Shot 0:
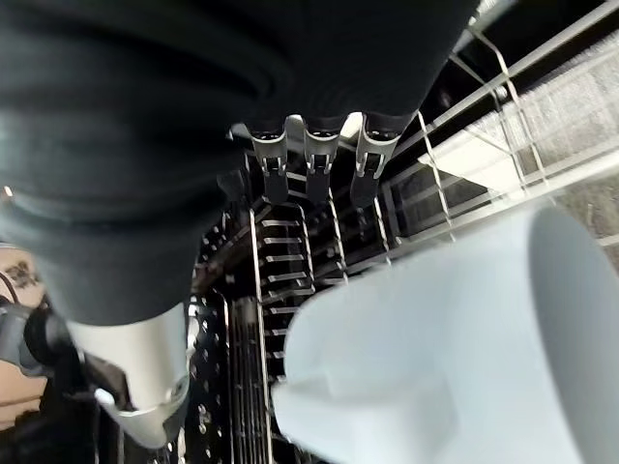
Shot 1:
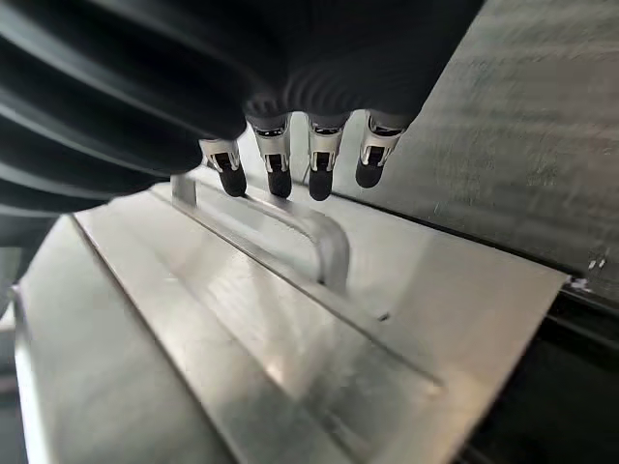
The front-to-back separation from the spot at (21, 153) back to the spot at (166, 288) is 3.8 inches.
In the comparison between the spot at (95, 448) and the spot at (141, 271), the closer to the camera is the spot at (95, 448).
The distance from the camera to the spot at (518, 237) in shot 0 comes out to 3.2 inches.
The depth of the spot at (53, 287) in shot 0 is 2.5 inches.
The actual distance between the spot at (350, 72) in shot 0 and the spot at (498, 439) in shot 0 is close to 3.6 inches.
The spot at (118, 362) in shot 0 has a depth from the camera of 2.9 inches.
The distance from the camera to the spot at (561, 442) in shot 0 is 2.5 inches.
